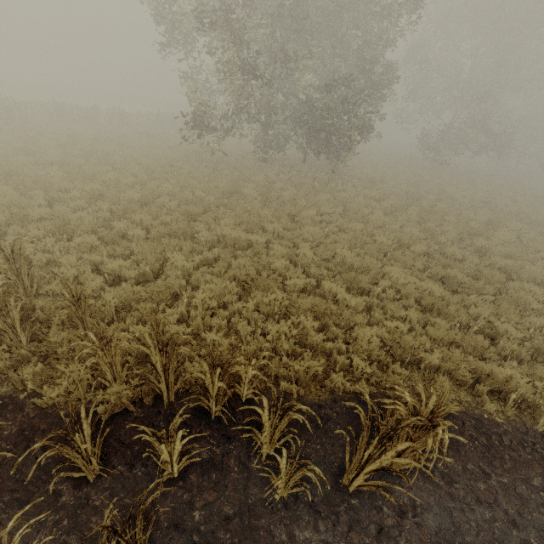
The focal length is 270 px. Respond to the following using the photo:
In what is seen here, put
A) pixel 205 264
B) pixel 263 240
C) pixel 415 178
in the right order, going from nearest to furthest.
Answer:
1. pixel 205 264
2. pixel 263 240
3. pixel 415 178

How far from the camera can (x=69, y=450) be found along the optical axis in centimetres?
295

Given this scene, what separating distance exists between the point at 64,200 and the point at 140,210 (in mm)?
3301

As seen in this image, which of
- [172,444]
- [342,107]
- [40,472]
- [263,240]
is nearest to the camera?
[172,444]

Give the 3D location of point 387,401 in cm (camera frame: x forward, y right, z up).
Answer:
(375, 159, -179)

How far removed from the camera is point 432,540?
3.47 meters

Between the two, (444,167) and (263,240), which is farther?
(444,167)

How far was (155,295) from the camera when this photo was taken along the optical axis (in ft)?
20.1

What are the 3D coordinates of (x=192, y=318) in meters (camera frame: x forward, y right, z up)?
(5.91, -1.73, -1.01)

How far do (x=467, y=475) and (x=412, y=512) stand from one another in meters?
1.19

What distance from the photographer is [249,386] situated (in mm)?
4543

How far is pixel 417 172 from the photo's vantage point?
24891 mm

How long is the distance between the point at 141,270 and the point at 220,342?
3.28 metres

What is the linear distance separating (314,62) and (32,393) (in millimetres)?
17924

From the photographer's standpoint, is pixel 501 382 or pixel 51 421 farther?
pixel 501 382

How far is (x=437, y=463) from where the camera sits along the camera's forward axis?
4238 mm

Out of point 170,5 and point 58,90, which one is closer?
point 170,5

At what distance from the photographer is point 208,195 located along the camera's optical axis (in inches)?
481

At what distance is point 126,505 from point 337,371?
368 cm

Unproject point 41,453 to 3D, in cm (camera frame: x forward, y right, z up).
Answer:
(368, -313, -246)

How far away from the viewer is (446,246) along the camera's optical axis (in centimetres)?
1061

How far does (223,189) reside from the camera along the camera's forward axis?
13.2 meters
